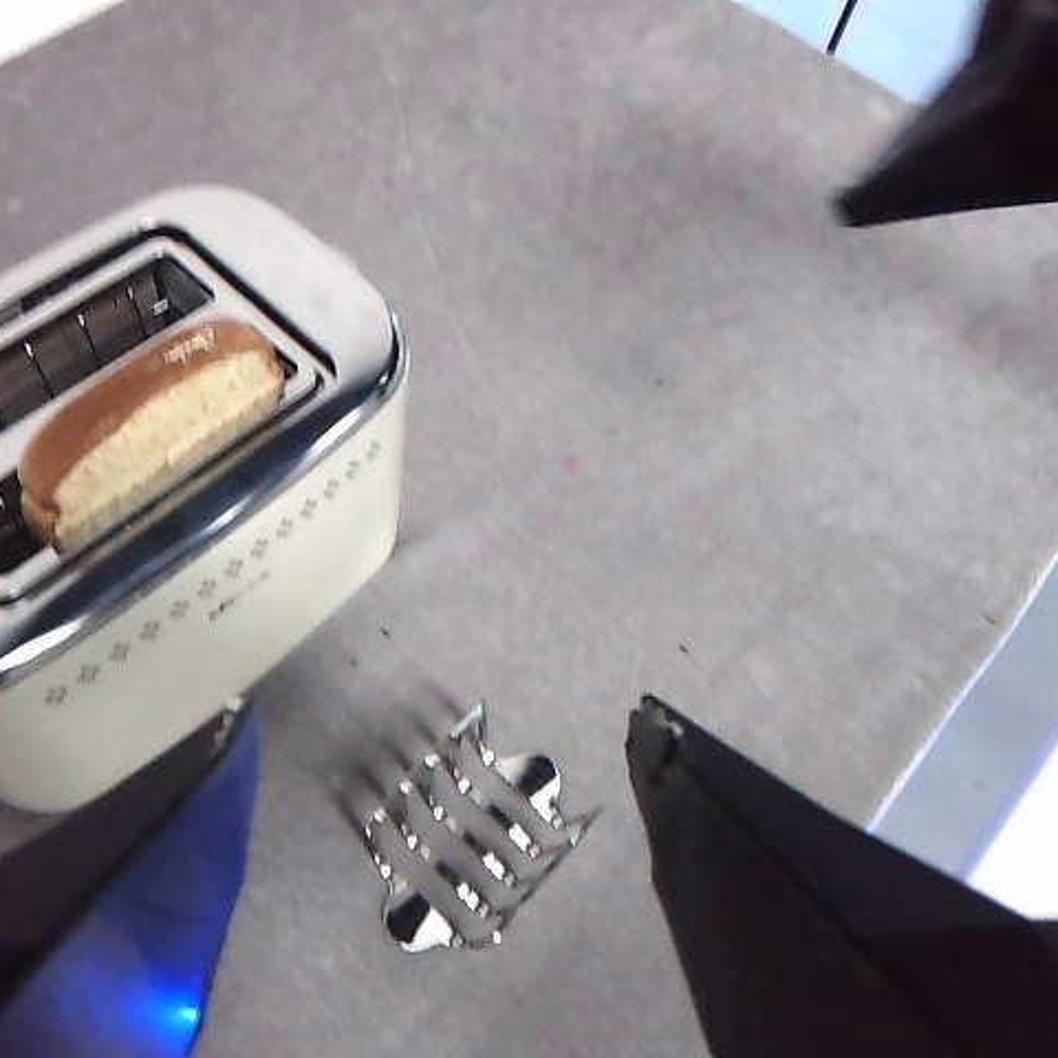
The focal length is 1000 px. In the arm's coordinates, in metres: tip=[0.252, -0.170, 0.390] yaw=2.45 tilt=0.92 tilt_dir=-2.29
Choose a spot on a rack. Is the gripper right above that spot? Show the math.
Rack: pixel (463, 856)
Going straight down, the gripper lands at: (419, 1033)
Gap right in the image ≈ 0.021 m
Gap up in the image ≈ 0.078 m
Image right, in the arm's axes = (cos(yaw), sin(yaw)) = (cos(2.45), sin(2.45)) = (-0.770, 0.638)
Image up, in the arm's axes = (-sin(yaw), cos(yaw)) = (-0.638, -0.770)
Move = gap right · image right + gap up · image up = 0.021 · (-0.770, 0.638) + 0.078 · (-0.638, -0.770) = (-0.066, -0.047) m
New position = tip + move = (0.252, -0.170) + (-0.066, -0.047) = (0.186, -0.217) m
Distance to move = √((-0.066)² + (-0.047)²) = 0.081 m
Lined up (within 0.02 m)? 0.081 ≥ 0.02, so no
